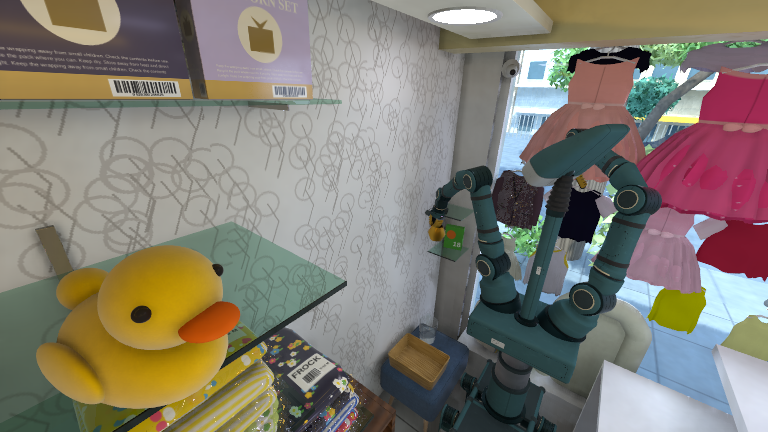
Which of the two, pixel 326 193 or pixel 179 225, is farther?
pixel 326 193

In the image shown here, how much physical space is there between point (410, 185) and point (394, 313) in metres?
0.80

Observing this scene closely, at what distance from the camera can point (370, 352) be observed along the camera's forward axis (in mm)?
1699

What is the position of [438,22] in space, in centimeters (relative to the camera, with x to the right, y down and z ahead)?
(18.9, -67.1, 102.8)

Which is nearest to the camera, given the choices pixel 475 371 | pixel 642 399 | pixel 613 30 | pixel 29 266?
pixel 29 266

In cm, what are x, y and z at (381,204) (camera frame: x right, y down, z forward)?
(-1.2, -5.4, 140.1)

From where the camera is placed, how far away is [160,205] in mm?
685

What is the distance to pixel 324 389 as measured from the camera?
0.70 metres

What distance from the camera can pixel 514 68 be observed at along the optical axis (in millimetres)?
1522

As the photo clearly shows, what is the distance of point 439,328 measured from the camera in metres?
2.41

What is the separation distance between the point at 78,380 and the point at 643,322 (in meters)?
1.87

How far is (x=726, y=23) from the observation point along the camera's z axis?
0.90 meters

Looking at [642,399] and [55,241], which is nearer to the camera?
[55,241]

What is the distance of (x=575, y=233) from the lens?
5.300ft

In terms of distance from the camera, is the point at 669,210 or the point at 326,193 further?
the point at 669,210

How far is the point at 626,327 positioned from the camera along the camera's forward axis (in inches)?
55.06

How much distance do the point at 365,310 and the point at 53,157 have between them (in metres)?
1.27

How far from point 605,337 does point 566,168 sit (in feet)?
3.62

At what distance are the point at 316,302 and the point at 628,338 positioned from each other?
1622mm

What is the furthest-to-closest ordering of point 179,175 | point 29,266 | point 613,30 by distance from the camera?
point 613,30 > point 179,175 > point 29,266

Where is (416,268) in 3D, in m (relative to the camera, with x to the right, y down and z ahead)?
(0.209, 0.337, 1.904)

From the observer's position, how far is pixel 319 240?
113.1cm

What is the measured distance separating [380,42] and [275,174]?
2.138ft
